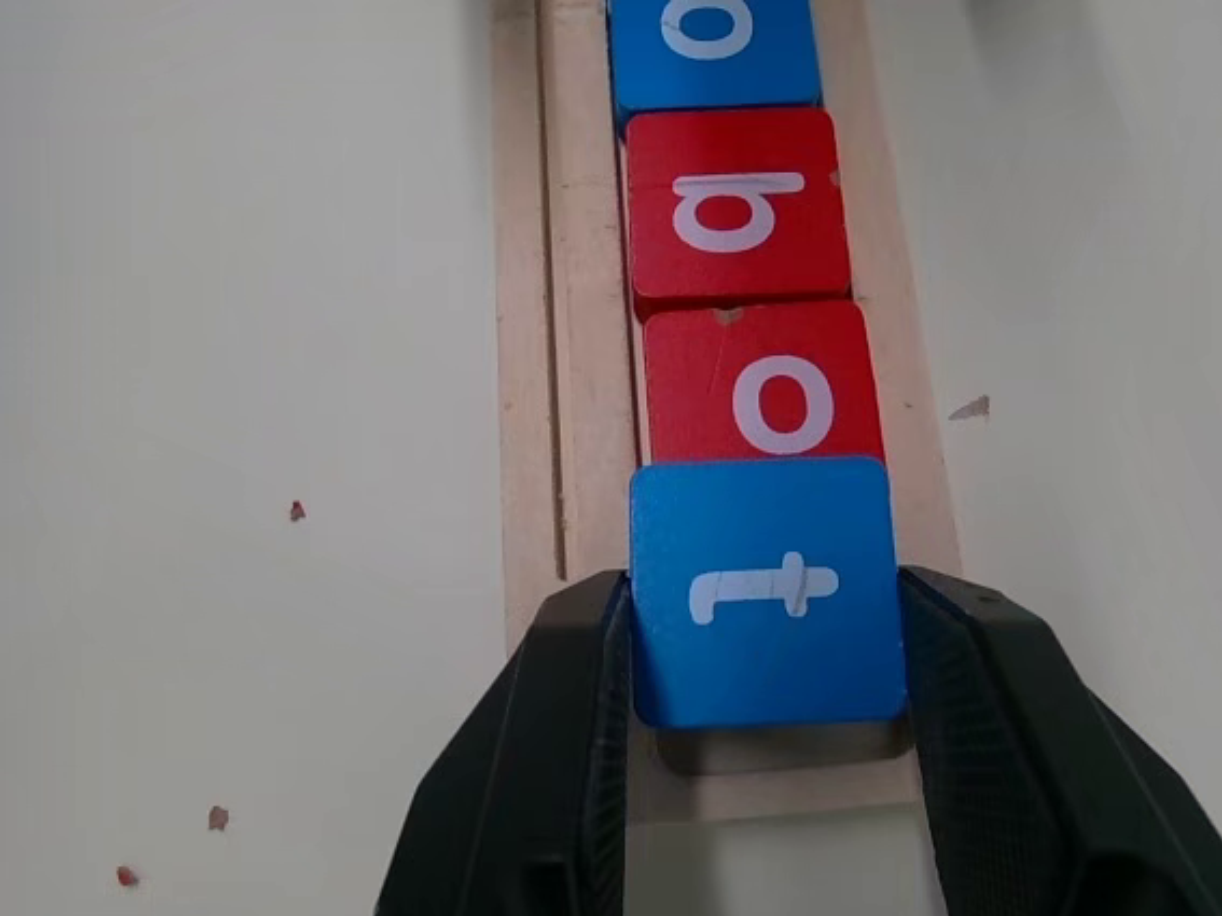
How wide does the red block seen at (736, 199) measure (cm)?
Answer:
2.7 cm
